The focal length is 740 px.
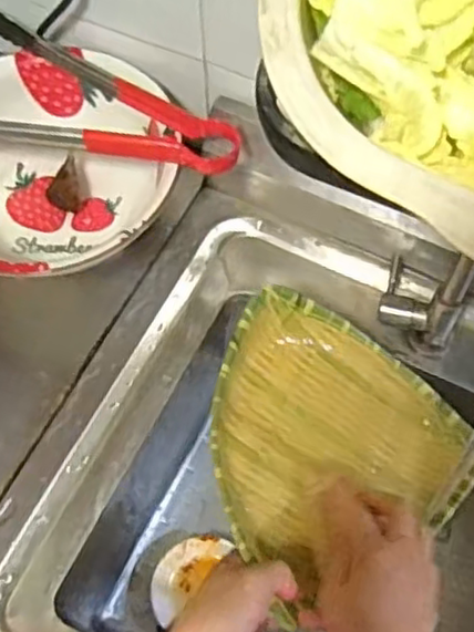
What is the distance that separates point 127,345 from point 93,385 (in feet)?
0.15

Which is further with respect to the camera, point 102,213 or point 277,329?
point 102,213

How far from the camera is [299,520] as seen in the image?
20.70 inches

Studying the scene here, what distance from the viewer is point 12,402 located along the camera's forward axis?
0.63 metres

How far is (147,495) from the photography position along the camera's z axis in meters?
0.71

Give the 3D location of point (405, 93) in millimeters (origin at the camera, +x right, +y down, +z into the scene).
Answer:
(60, -78, 265)

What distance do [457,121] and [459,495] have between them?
384 mm

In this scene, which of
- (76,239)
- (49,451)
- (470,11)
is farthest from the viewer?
(76,239)

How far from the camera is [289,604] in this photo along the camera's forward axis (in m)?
0.47

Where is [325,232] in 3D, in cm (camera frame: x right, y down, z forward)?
(8.1, -7.6, 68.5)

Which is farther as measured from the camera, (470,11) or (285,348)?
(285,348)

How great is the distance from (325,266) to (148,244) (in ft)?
0.53

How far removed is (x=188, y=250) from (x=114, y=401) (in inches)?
6.09

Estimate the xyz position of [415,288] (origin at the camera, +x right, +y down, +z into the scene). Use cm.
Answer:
(16.0, -2.4, 66.1)

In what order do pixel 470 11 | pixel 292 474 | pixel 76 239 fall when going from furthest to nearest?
pixel 76 239 → pixel 292 474 → pixel 470 11

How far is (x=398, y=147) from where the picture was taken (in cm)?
27.6

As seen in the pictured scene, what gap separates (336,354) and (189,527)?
0.27 m

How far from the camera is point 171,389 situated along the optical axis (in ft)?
2.04

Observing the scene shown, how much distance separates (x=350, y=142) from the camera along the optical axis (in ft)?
0.85

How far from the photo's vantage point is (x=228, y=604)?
433mm

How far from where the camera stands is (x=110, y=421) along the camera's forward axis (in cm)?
60.6

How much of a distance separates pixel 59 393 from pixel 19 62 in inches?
11.81

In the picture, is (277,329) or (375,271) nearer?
(277,329)
